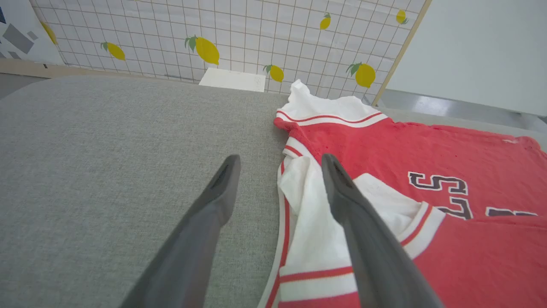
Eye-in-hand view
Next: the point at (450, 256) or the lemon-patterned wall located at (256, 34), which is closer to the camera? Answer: the point at (450, 256)
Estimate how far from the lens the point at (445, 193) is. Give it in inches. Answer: roughly 8.0 inches
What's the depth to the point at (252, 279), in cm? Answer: roughly 13.5 centimeters
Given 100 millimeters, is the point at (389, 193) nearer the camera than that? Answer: nope
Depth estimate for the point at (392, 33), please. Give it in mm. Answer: roughly 678 millimeters
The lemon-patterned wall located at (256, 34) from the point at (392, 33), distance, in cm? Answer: roughly 45.2 centimeters
